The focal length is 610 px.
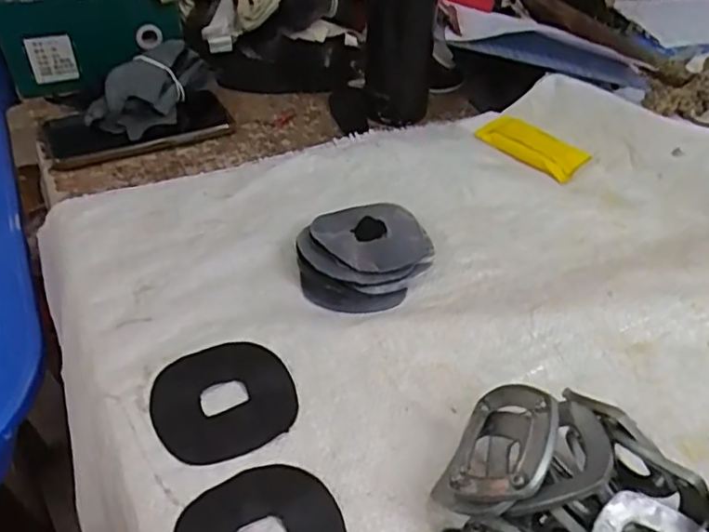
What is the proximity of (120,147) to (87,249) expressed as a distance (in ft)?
0.426

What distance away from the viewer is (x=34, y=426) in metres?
1.087

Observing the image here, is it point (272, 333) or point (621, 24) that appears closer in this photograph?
point (272, 333)

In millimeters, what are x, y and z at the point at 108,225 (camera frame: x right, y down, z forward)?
(-188, -31, 468)

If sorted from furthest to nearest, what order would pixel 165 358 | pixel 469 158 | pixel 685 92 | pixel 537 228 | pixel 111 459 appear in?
pixel 685 92, pixel 469 158, pixel 537 228, pixel 165 358, pixel 111 459

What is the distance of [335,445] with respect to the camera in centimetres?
34.7

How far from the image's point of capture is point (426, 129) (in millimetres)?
606

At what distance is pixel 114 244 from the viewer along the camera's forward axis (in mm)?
455

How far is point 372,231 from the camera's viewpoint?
1.491 ft

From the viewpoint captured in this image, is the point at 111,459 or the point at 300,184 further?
the point at 300,184

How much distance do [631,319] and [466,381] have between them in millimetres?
126

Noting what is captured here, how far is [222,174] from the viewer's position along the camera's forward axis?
1.765ft

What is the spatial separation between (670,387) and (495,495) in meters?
0.170

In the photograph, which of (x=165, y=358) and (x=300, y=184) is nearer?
(x=165, y=358)

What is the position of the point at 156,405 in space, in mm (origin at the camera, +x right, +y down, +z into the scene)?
(-115, 81, 356)

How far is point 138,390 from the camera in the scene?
36.3 centimetres

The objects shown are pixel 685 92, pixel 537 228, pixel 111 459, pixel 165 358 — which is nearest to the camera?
pixel 111 459

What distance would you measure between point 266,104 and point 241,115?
3.9 cm

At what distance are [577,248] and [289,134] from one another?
291 millimetres

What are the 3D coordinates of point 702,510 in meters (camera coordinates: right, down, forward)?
(0.162, 0.113, 0.285)

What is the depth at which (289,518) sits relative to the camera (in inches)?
12.31

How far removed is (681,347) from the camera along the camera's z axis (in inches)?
15.89

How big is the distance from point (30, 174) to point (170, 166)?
765 millimetres
